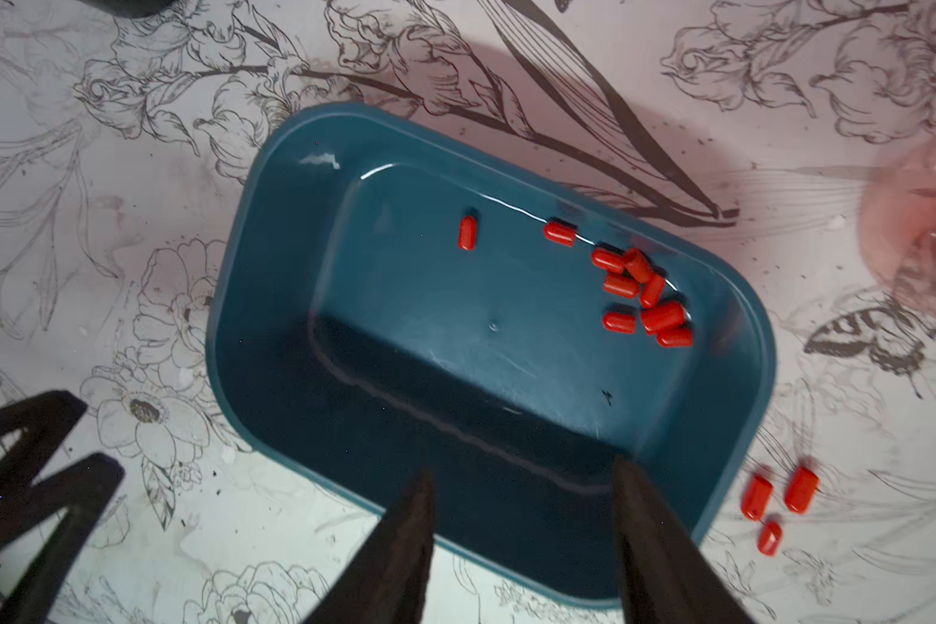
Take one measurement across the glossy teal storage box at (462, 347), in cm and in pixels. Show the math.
True span ≈ 24.5 cm
Endpoints: (229, 241), (735, 472)
Span in the image = √((735 − 229)² + (472 − 241)²) = 556 px
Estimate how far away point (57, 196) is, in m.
0.269
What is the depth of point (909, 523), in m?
0.230
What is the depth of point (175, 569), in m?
0.291
